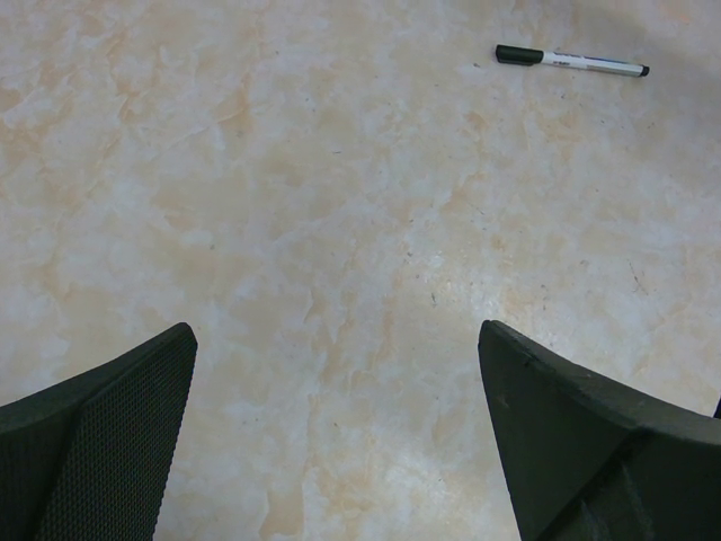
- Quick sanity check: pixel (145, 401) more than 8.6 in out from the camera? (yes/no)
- No.
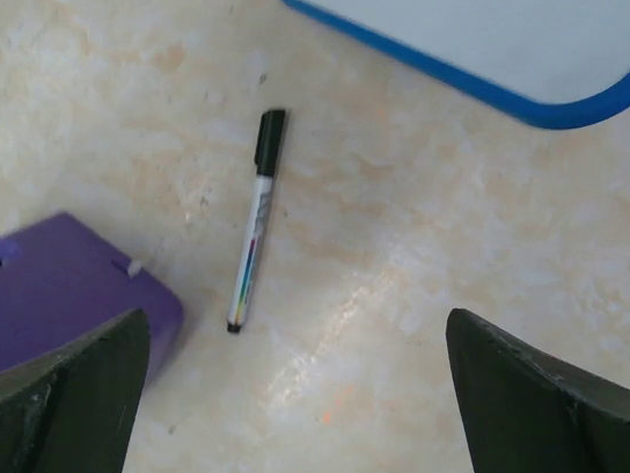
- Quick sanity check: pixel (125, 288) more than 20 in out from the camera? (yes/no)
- No.
